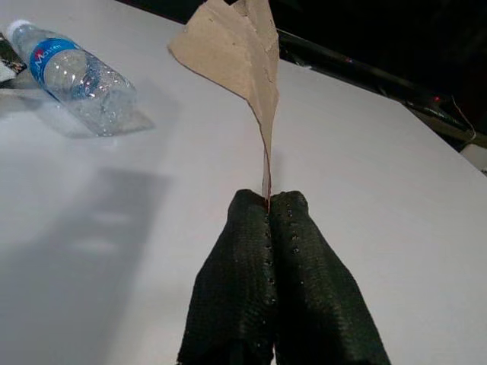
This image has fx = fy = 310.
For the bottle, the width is 4.8 centimetres.
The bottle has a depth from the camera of 26.1 centimetres.
